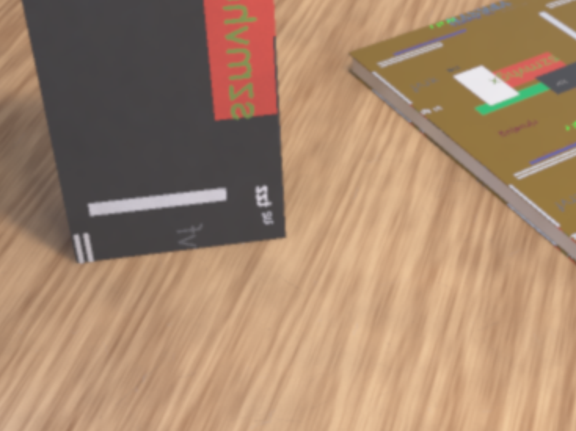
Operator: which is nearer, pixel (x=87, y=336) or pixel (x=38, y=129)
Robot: pixel (x=87, y=336)
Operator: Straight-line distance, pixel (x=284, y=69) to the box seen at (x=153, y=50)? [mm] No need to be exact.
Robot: 186 millimetres
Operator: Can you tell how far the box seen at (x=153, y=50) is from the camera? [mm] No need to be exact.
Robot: 466 millimetres
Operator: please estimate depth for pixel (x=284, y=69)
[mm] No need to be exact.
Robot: 645 millimetres
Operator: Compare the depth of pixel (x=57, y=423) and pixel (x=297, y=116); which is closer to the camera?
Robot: pixel (x=57, y=423)
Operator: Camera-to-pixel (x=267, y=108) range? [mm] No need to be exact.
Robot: 490 millimetres
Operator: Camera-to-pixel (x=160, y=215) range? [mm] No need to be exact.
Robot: 517 millimetres
